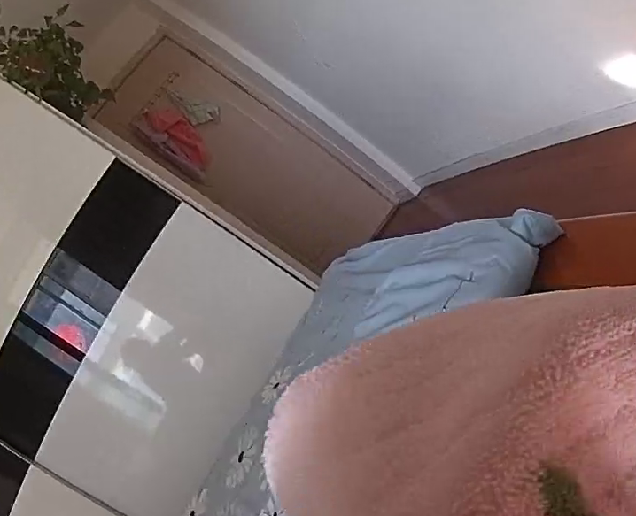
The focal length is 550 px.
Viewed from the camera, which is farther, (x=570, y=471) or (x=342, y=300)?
(x=342, y=300)

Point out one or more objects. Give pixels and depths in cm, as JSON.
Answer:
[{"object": "pink fleece garment", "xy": [598, 459], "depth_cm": 8.1}]

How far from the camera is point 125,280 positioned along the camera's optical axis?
5.842 ft

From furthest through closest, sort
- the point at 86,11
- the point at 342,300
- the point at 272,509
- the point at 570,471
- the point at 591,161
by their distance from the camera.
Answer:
the point at 86,11 → the point at 591,161 → the point at 342,300 → the point at 272,509 → the point at 570,471

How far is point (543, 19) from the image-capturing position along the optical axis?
157.9cm

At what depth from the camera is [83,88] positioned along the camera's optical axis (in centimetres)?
202.5

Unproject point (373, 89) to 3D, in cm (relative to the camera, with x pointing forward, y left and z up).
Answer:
(268.5, -24.8, 86.8)

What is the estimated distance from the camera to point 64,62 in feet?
6.295

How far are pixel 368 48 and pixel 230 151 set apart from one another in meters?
1.140

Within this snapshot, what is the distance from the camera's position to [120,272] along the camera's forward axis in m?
1.779

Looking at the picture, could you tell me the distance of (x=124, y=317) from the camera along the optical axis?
5.812 ft

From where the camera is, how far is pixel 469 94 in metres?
2.218

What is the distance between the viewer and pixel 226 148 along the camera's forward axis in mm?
3211

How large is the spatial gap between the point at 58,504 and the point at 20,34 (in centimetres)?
170.4

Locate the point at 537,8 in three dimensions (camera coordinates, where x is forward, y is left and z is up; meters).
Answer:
(1.554, -0.652, 0.861)

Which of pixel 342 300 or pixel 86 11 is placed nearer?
pixel 342 300

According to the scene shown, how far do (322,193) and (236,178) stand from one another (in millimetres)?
527

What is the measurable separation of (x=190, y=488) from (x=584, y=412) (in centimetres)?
191.4
